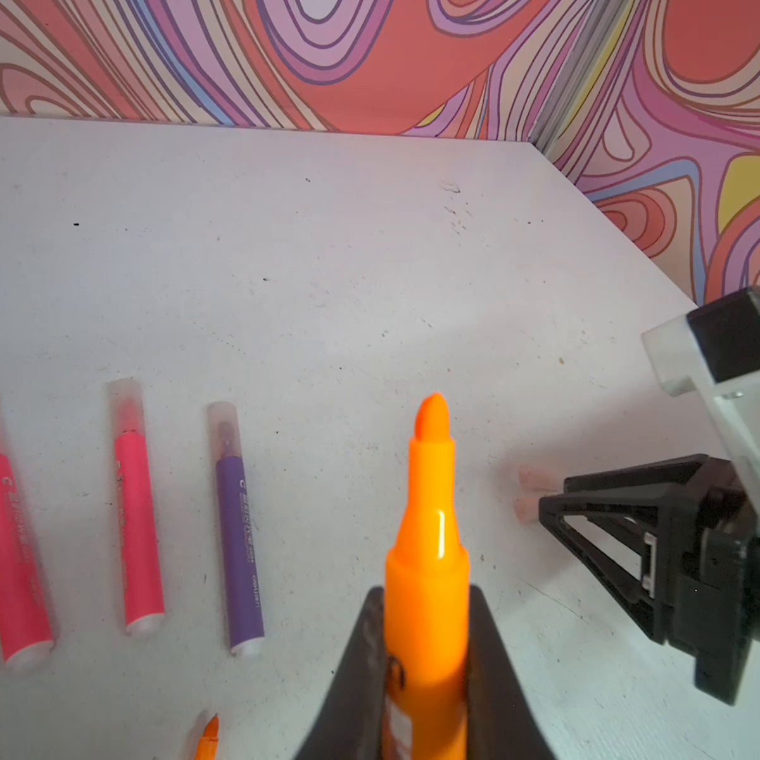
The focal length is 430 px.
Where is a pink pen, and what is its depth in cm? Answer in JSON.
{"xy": [24, 626], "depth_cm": 18.0}
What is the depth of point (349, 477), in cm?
28.1
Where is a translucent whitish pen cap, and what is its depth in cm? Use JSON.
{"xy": [222, 413], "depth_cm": 27.3}
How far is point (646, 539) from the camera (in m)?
0.21
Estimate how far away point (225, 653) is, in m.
0.21
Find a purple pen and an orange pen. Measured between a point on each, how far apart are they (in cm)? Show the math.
Purple pen: at (244, 603), depth ≈ 21.2 cm
Orange pen: at (429, 560), depth ≈ 7.2 cm
Gap in the image plane ≈ 11.8 cm
Depth gap = 21.2 - 7.2 = 14.0 cm
Total distance = √(gap in the image plane² + depth gap²) = √(11.8² + 14.0²) = 18.3 cm
